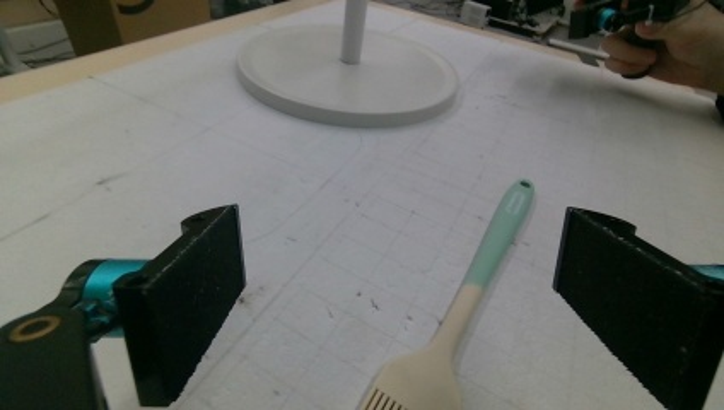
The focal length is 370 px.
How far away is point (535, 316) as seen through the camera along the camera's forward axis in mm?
175

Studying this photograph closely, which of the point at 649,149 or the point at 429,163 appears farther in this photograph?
the point at 649,149

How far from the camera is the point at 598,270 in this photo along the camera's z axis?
8.3 cm

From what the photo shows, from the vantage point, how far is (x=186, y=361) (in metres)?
0.071

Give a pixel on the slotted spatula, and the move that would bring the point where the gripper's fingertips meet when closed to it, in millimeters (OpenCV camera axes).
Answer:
[478, 282], offset (49, 32, 73)

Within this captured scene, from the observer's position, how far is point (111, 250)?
17.5 centimetres

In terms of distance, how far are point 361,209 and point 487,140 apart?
13.9 centimetres

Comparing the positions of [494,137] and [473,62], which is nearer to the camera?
[494,137]

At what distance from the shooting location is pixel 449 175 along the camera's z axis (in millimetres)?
255

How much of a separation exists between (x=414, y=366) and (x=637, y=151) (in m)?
0.292

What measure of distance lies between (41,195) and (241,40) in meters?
0.267

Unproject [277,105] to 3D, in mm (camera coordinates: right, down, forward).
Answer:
(-66, -78, 290)

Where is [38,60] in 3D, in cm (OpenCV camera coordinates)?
(-148.3, -66.2, 168.6)

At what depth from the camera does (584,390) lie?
0.496 feet

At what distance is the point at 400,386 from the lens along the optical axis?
0.143m

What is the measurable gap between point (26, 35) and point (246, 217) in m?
2.493

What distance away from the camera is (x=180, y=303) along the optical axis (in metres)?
0.069

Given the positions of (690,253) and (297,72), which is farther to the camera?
(297,72)
